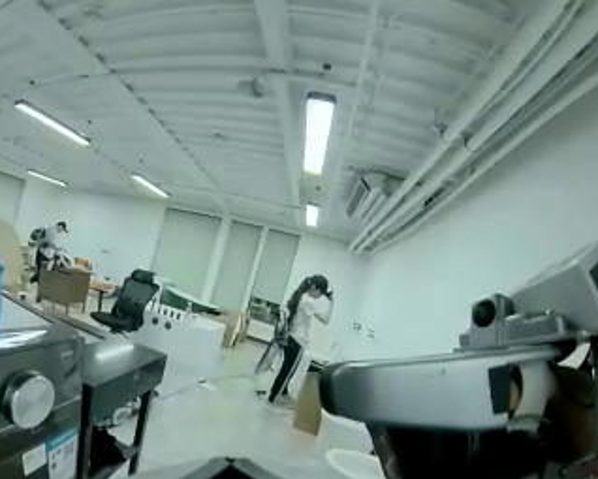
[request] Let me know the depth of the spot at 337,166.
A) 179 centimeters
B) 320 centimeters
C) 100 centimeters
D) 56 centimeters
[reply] B
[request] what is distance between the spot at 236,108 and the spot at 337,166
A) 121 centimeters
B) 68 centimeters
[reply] A
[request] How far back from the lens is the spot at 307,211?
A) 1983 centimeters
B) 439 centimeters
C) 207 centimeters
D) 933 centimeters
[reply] B
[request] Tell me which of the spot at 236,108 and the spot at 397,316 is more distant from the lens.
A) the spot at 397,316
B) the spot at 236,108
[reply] A
